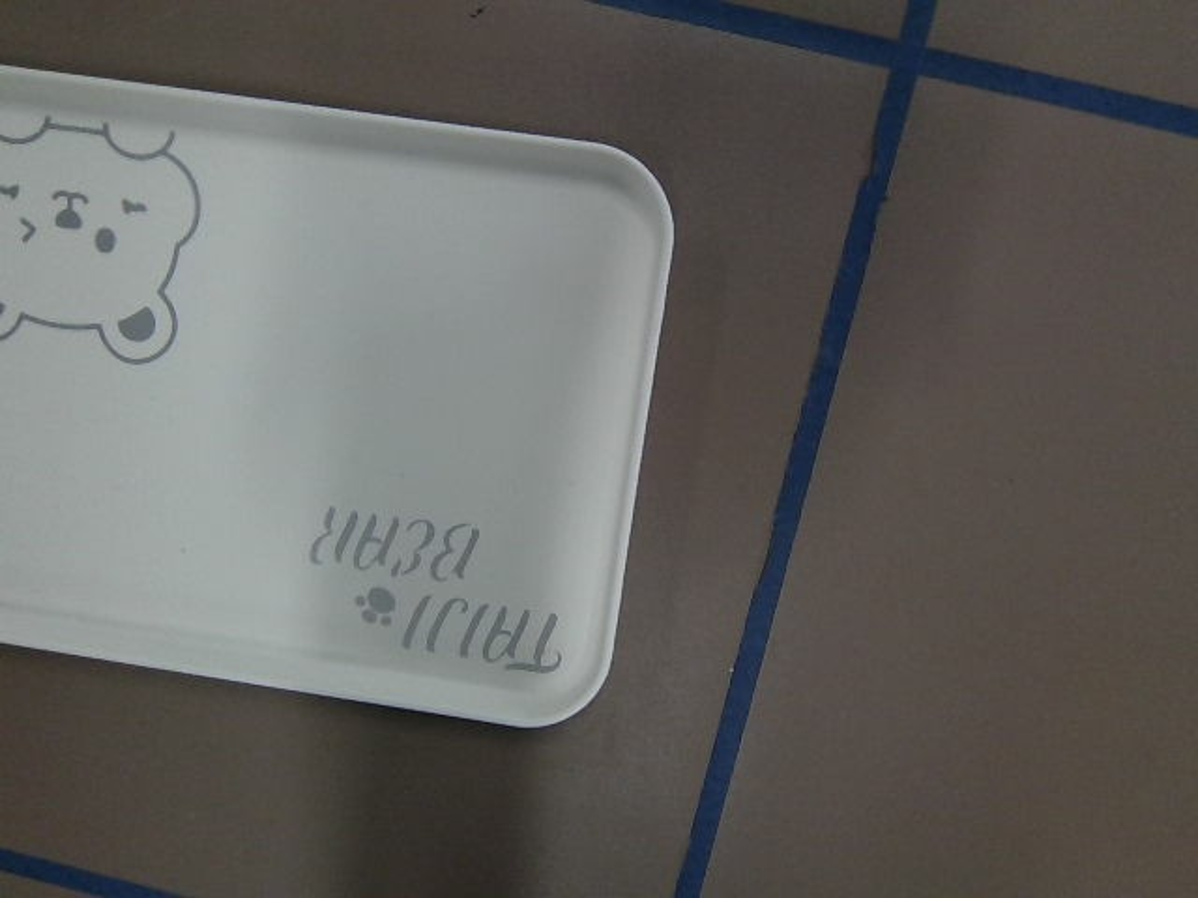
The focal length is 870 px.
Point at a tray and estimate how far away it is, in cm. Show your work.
Pixel: (326, 354)
Endpoints: (266, 684), (342, 111)
Size in pixels = √((342 − 266)² + (684 − 111)²) = 578 px
Actual size ≈ 22.3 cm
Distance = focal length × actual size ÷ size in pixels = 870 × 22.3 ÷ 578 = 33.6 cm
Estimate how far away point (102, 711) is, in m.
0.35
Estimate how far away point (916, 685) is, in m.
0.34
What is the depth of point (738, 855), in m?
0.35
